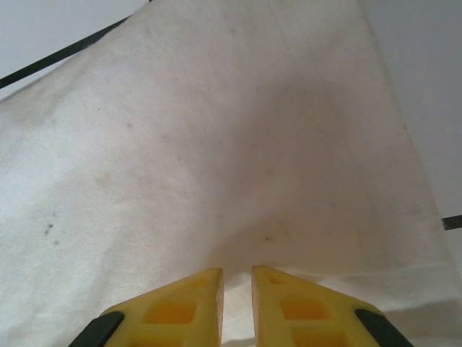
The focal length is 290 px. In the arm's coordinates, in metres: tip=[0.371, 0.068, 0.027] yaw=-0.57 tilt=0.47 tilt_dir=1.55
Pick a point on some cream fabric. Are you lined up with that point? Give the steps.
Cream fabric: at (216, 144)
Spot straight below the gripper: (247, 264)
Offset right in the picture ≈ -0.010 m
Offset up in the picture ≈ 0.046 m
Picture right, in the arm's axes = (cos(yaw), sin(yaw)) = (cos(-0.57), sin(-0.57)) = (0.842, -0.540)
Picture up, in the arm's axes = (-sin(yaw), cos(yaw)) = (0.540, 0.842)
Move = offset right · picture right + offset up · picture up = -0.010 · (0.842, -0.540) + 0.046 · (0.540, 0.842) = (0.016, 0.044) m
New position = tip + move = (0.371, 0.068) + (0.016, 0.044) = (0.387, 0.112) m
Distance to move = √(0.016² + 0.044²) = 0.047 m
Lined up (within 0.02 m)? 0.047 ≥ 0.02, so no
